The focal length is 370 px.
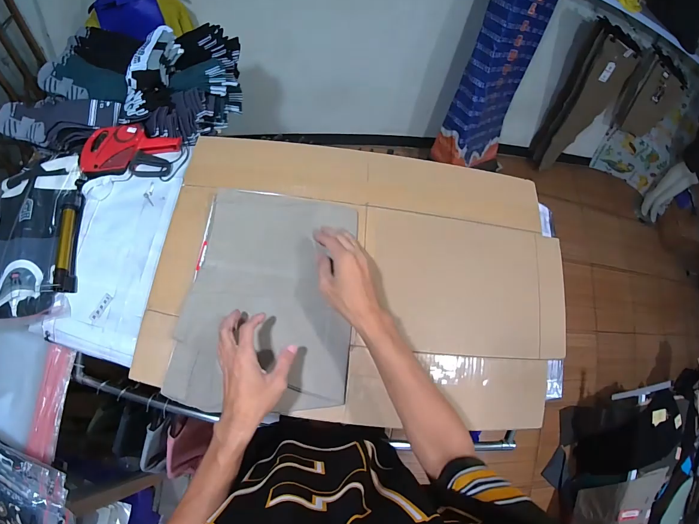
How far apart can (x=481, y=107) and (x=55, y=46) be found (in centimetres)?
206.0

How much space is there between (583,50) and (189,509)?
2051mm

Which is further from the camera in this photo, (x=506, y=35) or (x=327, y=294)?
(x=506, y=35)

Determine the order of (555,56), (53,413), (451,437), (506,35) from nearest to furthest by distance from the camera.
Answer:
(451,437)
(53,413)
(506,35)
(555,56)

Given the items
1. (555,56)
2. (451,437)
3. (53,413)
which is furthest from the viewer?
(555,56)

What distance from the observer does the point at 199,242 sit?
0.603 meters

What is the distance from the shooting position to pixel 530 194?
0.722 metres

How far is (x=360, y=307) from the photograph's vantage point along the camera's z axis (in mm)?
503

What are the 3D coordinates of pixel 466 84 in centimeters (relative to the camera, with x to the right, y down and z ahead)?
(53.3, -72.8, 138.1)

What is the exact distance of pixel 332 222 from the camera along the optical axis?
2.039 ft

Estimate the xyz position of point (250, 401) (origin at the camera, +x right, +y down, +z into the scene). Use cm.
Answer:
(-11.6, 17.6, 42.4)

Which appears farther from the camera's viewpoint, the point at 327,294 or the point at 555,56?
the point at 555,56

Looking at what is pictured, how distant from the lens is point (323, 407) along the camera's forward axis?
53.5 cm

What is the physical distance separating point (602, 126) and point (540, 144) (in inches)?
18.47

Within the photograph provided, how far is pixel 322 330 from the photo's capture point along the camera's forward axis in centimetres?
56.6

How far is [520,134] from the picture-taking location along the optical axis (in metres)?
1.761

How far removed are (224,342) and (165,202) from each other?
339mm

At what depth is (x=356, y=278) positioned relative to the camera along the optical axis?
510mm

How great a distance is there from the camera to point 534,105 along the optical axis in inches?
64.07

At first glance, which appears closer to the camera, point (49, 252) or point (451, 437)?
point (451, 437)

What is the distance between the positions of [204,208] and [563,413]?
182.0 cm

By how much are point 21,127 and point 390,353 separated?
919mm

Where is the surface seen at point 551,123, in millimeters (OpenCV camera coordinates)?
(1136, -702, 1672)
